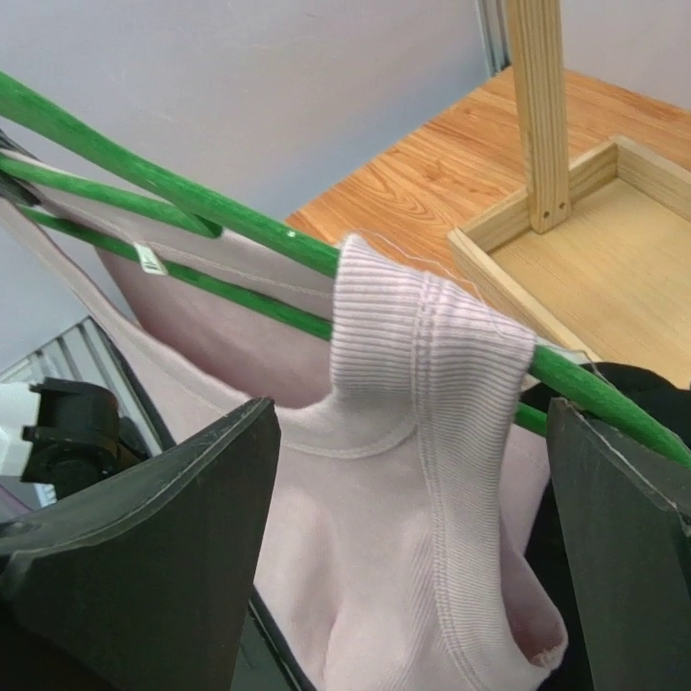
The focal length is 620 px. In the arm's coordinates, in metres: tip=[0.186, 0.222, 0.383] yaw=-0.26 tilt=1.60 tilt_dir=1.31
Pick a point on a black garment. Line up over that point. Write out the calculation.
Black garment: pixel (679, 409)
Going straight down, the gripper lands at: (411, 414)
Offset right in the picture ≈ 0.119 m
Offset up in the picture ≈ 0.153 m
Picture right, in the arm's axes = (cos(yaw), sin(yaw)) = (cos(-0.26), sin(-0.26)) = (0.966, -0.257)
Picture up, in the arm's axes = (-sin(yaw), cos(yaw)) = (0.257, 0.966)
Move = offset right × picture right + offset up × picture up = 0.119 × (0.966, -0.257) + 0.153 × (0.257, 0.966) = (0.154, 0.117) m
Goal = tip + move = (0.186, 0.222) + (0.154, 0.117) = (0.340, 0.339) m
Distance to move = √(0.154² + 0.117²) = 0.193 m
Lined up already (within 0.02 m)? 0.193 ≥ 0.02, so no
